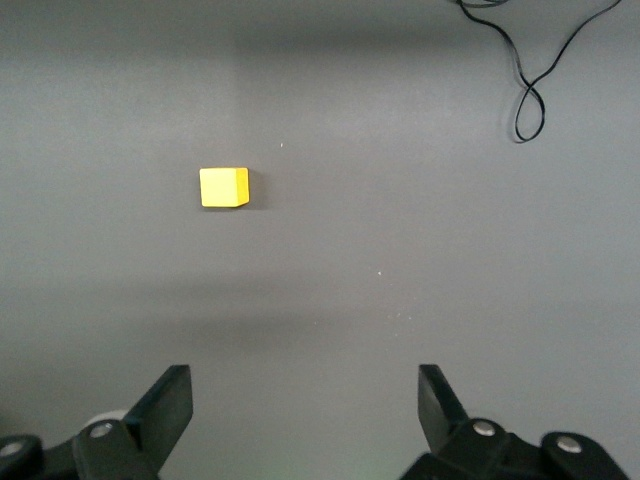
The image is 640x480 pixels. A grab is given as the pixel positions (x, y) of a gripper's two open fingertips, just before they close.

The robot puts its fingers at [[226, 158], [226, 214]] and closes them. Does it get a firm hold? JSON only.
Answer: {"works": true}

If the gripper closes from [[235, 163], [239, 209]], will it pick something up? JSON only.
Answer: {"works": true}

